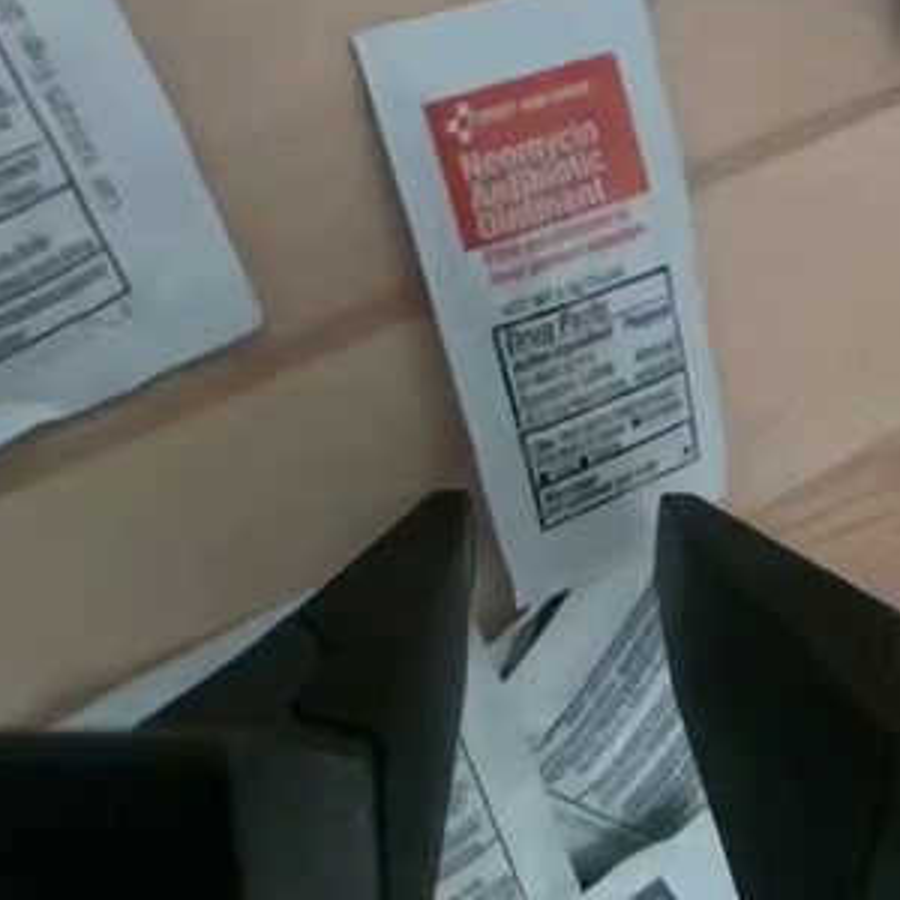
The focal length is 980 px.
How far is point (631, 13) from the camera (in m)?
0.089
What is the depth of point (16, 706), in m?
0.082
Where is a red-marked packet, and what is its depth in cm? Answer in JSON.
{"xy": [517, 100], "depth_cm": 8.7}
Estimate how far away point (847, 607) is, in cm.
7.6
